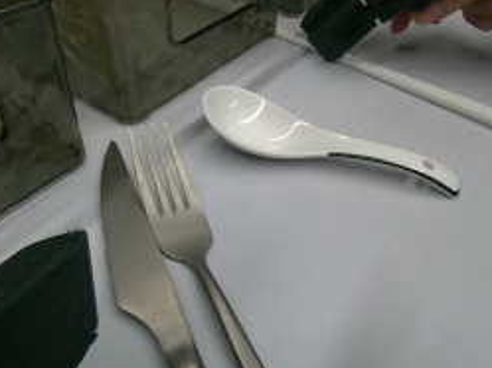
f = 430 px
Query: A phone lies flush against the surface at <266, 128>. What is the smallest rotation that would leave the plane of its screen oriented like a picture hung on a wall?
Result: 61°
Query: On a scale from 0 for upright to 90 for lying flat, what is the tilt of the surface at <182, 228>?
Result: 88°
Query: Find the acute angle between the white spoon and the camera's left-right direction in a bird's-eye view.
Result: 11°
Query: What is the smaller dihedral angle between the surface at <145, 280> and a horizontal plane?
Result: 6°
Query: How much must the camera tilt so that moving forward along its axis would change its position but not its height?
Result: 44°
